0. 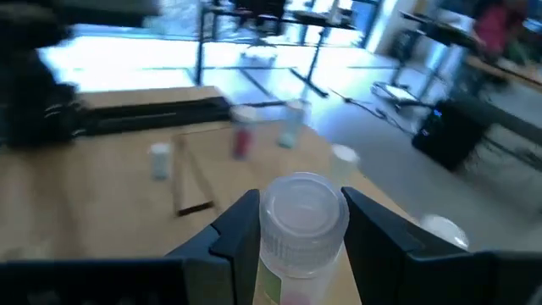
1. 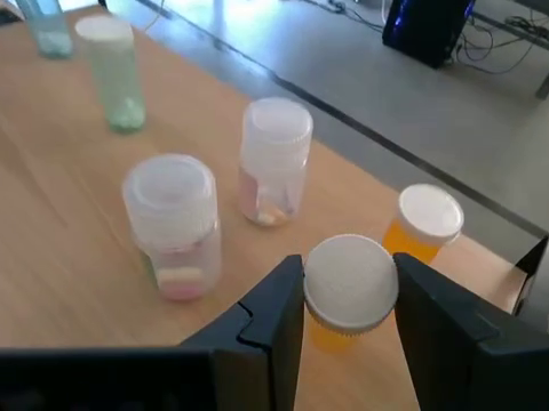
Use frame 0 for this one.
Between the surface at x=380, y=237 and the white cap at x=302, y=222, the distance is 1.1 inches.
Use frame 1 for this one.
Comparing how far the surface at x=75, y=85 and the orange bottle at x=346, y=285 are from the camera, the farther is the surface at x=75, y=85.
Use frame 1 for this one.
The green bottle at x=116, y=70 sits 8.3 inches from the camera.
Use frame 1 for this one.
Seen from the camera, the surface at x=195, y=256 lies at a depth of 5.7 inches.
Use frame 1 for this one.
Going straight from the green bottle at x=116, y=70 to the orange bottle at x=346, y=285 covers 7.2 inches.
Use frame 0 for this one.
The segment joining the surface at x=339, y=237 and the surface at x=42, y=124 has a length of 21.8 inches.
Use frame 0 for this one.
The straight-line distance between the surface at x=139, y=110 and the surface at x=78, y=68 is 95.4 inches.
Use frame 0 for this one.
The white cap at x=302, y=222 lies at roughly 3.6 inches from the camera.
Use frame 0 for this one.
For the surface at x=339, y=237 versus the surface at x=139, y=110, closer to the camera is the surface at x=339, y=237.
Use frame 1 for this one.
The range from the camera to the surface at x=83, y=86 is 10.6 inches.
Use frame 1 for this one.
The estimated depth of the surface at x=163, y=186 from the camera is 5.3 inches.
